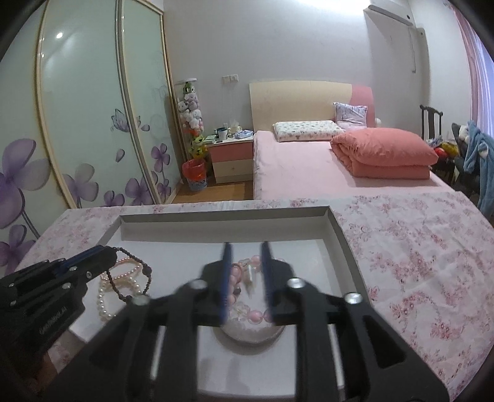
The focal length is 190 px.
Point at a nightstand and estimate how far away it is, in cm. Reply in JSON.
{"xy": [232, 156], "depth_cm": 188.9}
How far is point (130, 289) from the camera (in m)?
0.178
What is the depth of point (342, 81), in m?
1.654
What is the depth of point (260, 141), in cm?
170.0
